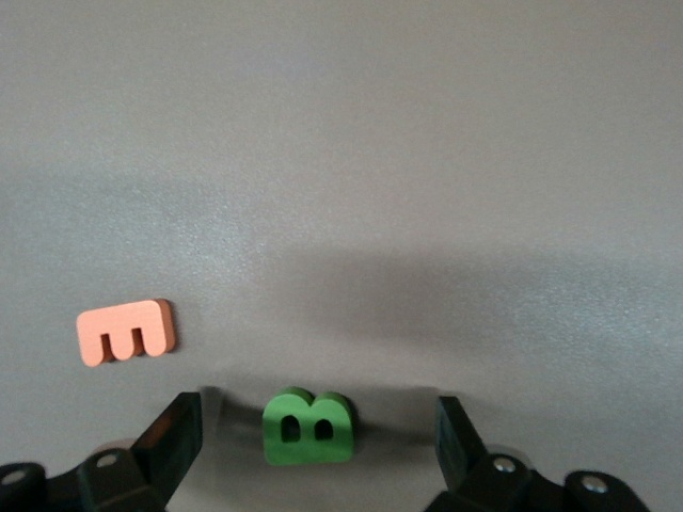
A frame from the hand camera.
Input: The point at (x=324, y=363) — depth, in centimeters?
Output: 15.3 cm
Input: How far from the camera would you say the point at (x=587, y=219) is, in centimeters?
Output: 15.0 cm
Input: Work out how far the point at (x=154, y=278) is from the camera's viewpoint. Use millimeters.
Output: 154 mm
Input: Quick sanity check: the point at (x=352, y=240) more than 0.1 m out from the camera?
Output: yes
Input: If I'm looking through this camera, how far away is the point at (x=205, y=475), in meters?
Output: 0.153 m
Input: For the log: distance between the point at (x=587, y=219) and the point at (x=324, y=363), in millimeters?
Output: 110 mm
